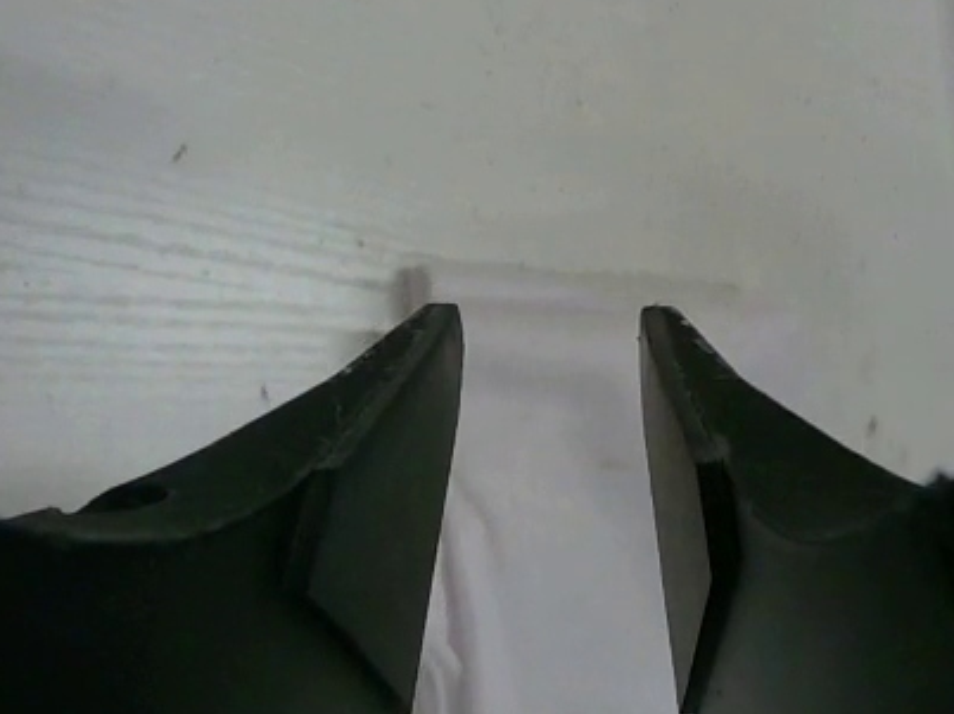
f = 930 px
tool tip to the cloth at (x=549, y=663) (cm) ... 17.3
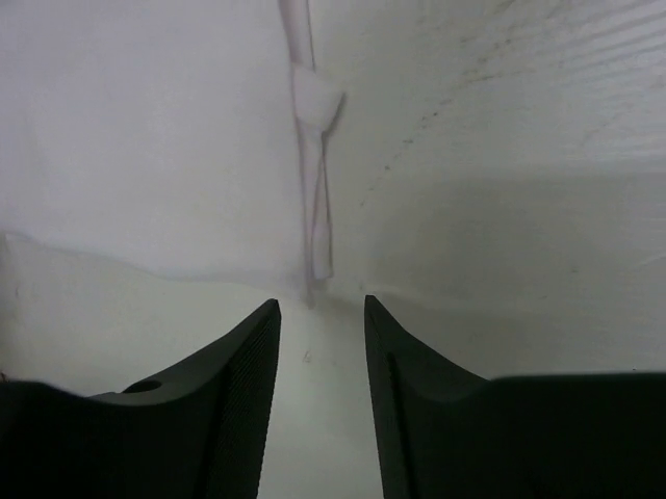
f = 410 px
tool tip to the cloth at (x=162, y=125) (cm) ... 13.1
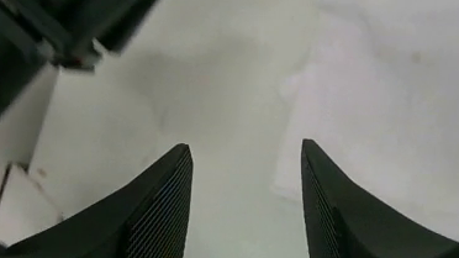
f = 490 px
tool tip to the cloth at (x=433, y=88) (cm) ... 18.2
